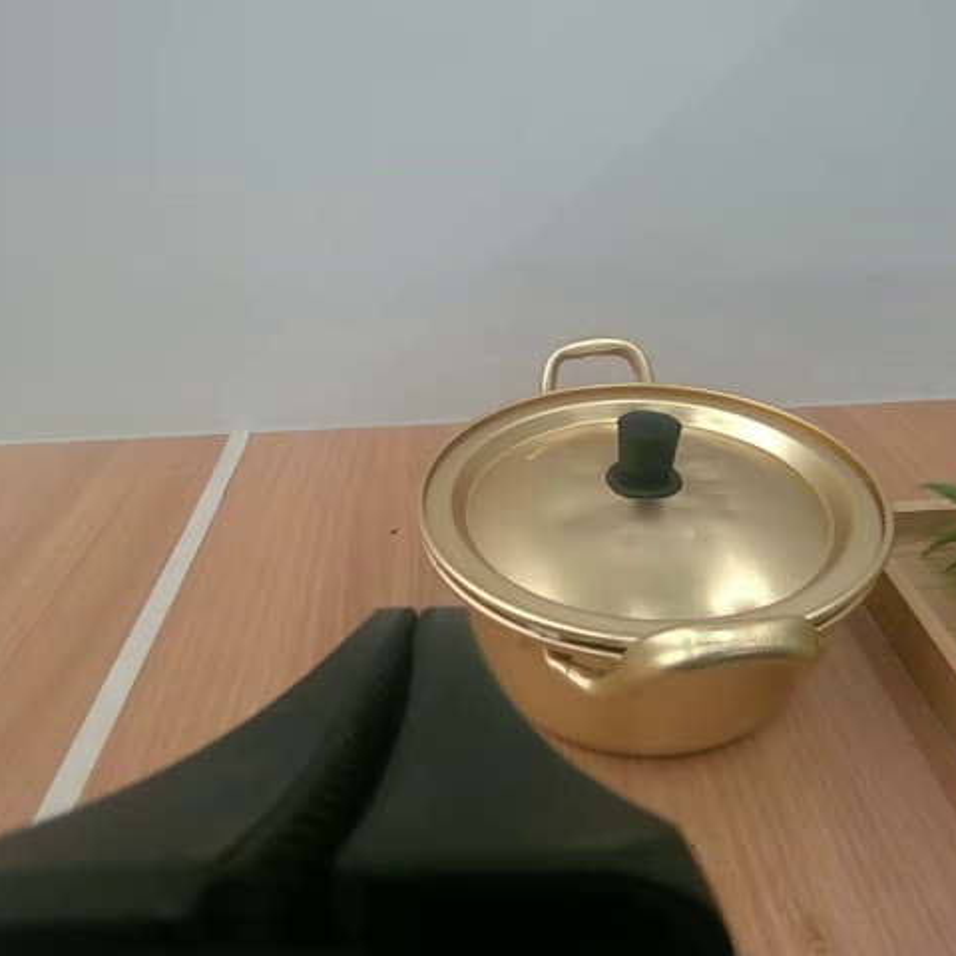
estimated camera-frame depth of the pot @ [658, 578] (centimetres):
24.9
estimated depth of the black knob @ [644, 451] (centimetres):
27.4
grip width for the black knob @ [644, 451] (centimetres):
2.1
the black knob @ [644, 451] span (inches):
1.3
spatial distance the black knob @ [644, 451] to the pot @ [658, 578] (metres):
0.049
